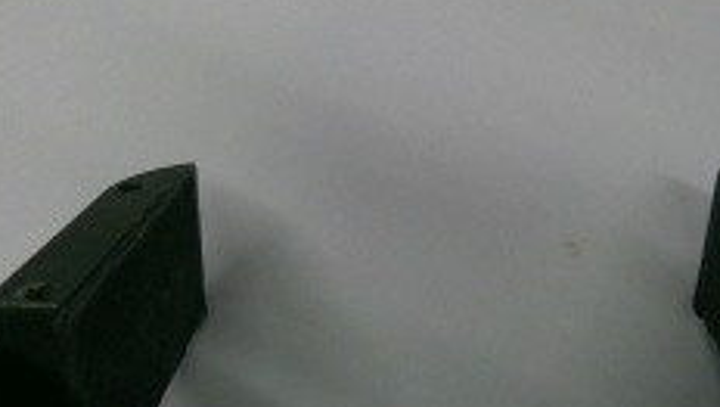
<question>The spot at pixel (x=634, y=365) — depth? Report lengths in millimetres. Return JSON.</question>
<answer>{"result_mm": 99}</answer>
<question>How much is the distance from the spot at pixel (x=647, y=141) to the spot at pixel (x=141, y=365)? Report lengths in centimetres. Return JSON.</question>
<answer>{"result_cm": 8.8}</answer>
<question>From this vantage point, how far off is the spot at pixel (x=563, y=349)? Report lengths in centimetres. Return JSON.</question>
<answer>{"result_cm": 10.0}</answer>
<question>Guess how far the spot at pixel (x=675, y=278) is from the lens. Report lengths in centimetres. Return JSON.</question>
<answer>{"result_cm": 10.4}</answer>
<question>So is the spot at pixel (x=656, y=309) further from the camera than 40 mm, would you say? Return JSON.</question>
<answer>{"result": true}</answer>
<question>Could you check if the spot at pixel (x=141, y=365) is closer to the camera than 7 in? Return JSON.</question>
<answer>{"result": true}</answer>
